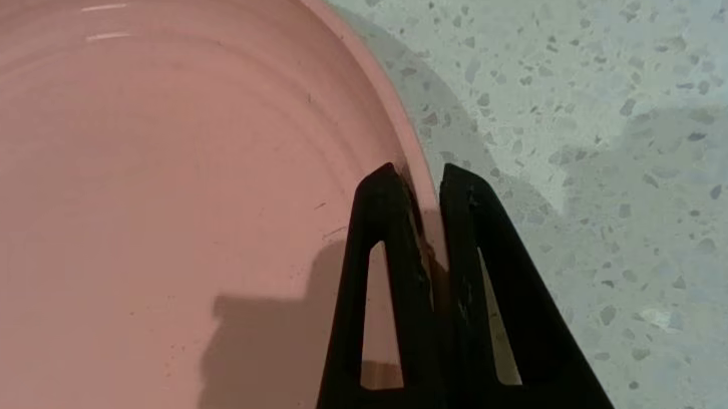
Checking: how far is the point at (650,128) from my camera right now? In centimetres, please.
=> 14.2 cm or so.
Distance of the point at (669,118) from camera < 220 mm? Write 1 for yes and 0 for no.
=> 1
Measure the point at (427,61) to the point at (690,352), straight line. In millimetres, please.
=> Approximately 90 mm.
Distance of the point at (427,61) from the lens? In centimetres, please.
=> Approximately 16.4 cm.
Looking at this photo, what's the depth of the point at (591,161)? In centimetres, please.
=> Roughly 14.4 cm from the viewpoint.
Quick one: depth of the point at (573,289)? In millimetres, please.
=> That's 135 mm.
